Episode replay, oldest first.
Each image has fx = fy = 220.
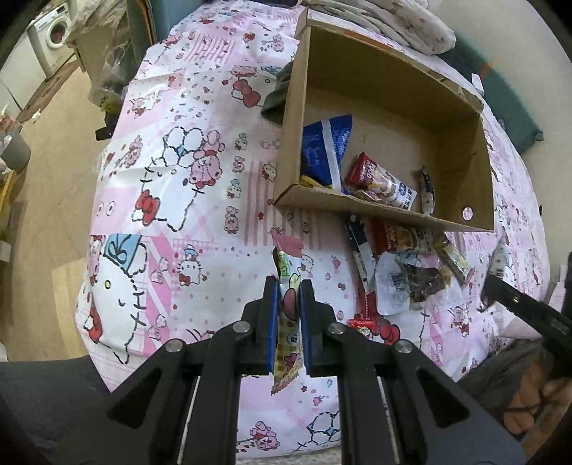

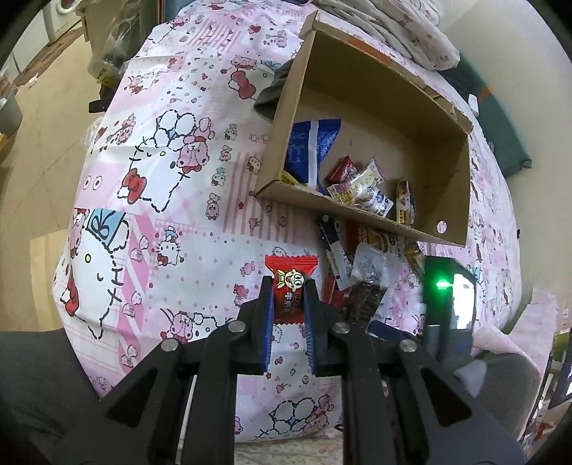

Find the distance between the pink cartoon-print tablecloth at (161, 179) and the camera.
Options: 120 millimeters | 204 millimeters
204 millimeters

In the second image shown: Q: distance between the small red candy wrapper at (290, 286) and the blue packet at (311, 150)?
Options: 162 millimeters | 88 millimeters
162 millimeters

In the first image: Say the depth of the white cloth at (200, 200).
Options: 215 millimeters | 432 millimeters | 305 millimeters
215 millimeters

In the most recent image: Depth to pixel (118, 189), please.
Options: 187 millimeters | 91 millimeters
187 millimeters

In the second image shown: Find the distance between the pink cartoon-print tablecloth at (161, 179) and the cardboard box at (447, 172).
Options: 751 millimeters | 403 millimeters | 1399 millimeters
403 millimeters

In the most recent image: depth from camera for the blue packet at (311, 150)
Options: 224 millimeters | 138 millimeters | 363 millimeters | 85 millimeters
224 millimeters

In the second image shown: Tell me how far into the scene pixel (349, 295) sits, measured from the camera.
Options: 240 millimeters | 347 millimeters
240 millimeters

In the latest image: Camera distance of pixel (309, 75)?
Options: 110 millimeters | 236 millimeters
236 millimeters

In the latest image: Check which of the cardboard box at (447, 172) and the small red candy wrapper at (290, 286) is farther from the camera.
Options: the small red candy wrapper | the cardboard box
the cardboard box

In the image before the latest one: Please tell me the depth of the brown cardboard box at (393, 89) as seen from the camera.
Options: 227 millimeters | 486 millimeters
227 millimeters

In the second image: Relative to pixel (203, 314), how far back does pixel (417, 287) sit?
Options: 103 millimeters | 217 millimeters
103 millimeters

